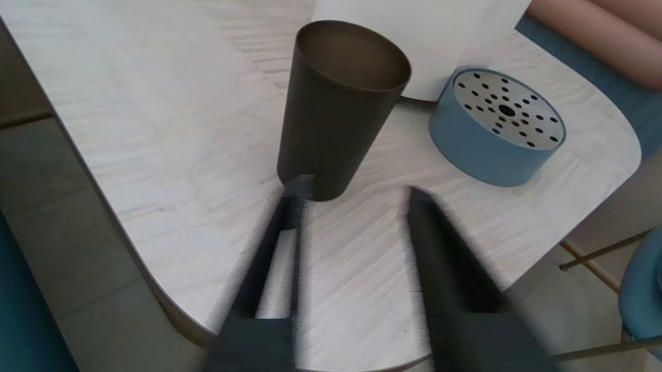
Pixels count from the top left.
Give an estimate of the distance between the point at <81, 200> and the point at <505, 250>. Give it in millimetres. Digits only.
1162
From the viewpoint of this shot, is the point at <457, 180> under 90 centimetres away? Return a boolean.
true
